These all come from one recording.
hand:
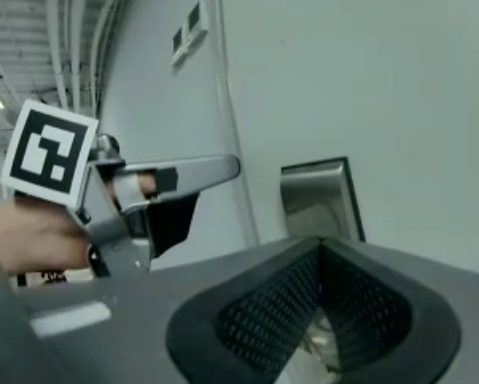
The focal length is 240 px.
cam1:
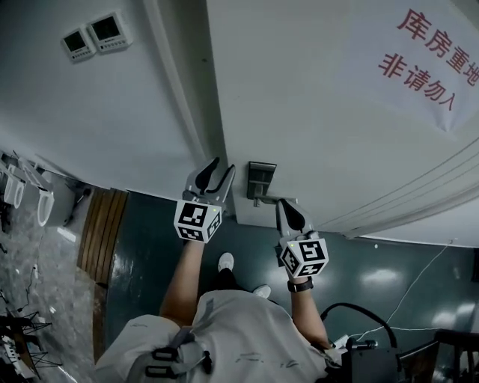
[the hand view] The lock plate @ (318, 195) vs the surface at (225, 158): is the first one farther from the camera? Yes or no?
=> no
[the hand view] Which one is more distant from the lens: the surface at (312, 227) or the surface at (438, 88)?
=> the surface at (312, 227)
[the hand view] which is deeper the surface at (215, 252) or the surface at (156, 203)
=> the surface at (215, 252)
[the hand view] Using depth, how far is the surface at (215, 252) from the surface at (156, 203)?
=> approx. 356 millimeters
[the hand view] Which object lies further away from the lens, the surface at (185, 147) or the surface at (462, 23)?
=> the surface at (185, 147)
